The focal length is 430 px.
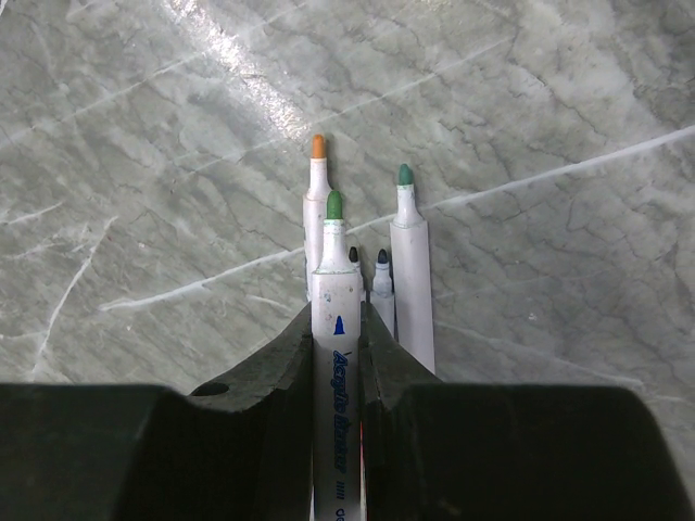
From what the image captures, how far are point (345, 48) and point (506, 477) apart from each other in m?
0.133

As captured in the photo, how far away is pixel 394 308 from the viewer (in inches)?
6.20

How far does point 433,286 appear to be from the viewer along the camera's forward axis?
0.512 ft

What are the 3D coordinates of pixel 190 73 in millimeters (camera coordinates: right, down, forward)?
(-57, -64, 148)

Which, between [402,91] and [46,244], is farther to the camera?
[46,244]

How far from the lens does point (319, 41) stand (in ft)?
0.443

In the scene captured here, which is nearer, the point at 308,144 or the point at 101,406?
the point at 101,406

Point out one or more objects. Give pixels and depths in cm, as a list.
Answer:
- bare pens (412, 271): 14.7 cm
- uncapped green marker (335, 266): 11.2 cm
- white pen barrel (337, 364): 10.9 cm

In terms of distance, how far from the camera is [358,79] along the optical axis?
0.137 meters

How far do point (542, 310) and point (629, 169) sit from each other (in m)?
0.054

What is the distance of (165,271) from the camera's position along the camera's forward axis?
0.590ft

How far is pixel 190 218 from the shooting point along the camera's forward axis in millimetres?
168

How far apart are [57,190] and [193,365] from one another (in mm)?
94

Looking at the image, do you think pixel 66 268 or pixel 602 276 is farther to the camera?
pixel 66 268

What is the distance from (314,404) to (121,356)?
0.142 meters

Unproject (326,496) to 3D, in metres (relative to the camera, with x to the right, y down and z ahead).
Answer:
(-0.007, 0.060, 0.107)

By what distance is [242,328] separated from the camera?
18.2 cm

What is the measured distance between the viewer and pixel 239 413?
44 millimetres
